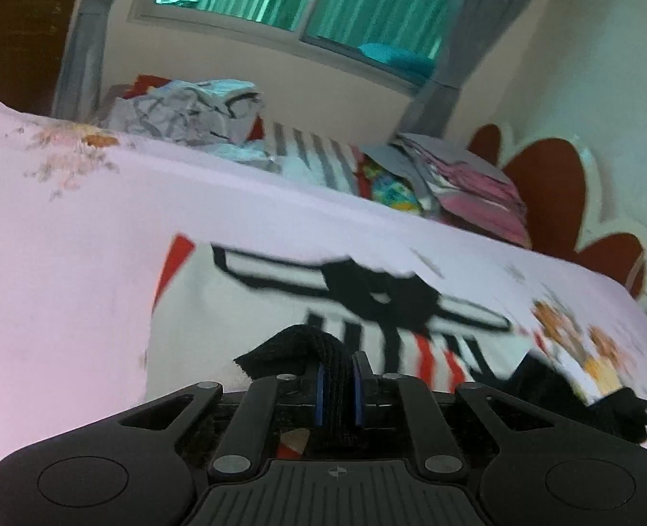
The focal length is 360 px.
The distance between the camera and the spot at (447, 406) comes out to 3.5 in.
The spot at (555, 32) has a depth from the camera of 55.2 in.
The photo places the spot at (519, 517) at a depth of 1.6 in.
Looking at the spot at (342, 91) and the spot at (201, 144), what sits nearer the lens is the spot at (201, 144).
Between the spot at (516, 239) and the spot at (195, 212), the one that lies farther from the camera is the spot at (516, 239).
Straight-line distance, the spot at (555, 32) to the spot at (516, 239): 55.1 in.
